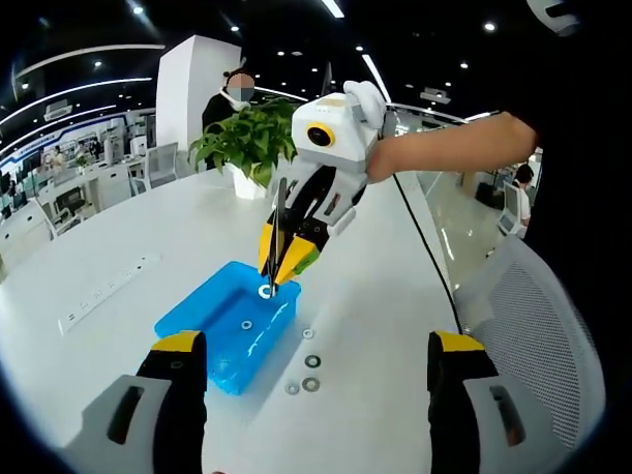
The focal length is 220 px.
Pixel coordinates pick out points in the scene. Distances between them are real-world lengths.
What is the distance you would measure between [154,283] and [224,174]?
84.8 cm

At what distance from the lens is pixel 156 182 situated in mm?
1918

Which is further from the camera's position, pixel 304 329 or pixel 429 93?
pixel 429 93

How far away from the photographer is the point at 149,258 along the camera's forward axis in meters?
0.375

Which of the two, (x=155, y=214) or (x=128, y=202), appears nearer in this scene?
(x=155, y=214)

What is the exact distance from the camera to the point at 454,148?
0.226 m

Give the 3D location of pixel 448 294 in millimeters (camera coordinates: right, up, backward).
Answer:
(249, -108, -348)

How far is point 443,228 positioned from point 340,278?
2.735m

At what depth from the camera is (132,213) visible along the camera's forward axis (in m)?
0.567

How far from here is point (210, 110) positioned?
1.300m

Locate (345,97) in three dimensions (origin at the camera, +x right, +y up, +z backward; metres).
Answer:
(0.027, 0.126, -0.168)

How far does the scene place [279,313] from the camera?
239 mm

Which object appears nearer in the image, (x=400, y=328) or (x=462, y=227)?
(x=400, y=328)

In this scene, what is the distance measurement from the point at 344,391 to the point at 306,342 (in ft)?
0.279

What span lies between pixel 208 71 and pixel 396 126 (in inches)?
187.18

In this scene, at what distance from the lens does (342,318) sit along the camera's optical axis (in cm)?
30.1

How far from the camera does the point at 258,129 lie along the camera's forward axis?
55.1 cm

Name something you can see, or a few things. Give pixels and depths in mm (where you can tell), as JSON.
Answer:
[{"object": "mesh chair", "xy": [539, 329]}, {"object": "small washer", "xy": [265, 292], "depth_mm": 212}]
